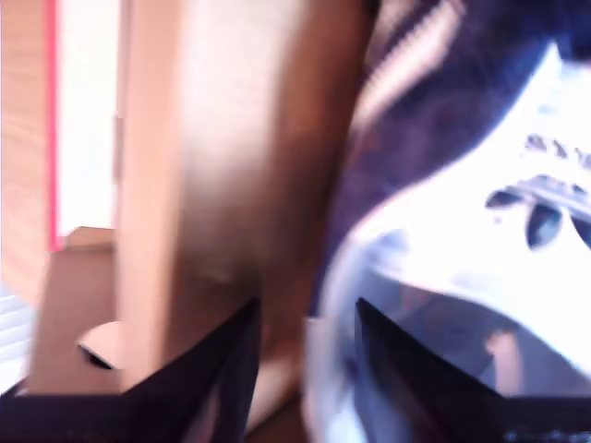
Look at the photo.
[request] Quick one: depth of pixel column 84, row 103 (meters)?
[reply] It's about 0.304 m away.
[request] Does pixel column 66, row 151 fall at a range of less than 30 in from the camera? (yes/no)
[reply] yes
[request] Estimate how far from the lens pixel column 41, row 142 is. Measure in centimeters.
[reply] The camera is 34.3 cm from pixel column 41, row 142.
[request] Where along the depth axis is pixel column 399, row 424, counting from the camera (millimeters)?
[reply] Maybe 90 mm.
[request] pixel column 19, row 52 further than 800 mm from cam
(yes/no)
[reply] no
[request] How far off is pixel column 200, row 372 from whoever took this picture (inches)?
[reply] Maybe 3.4 in.
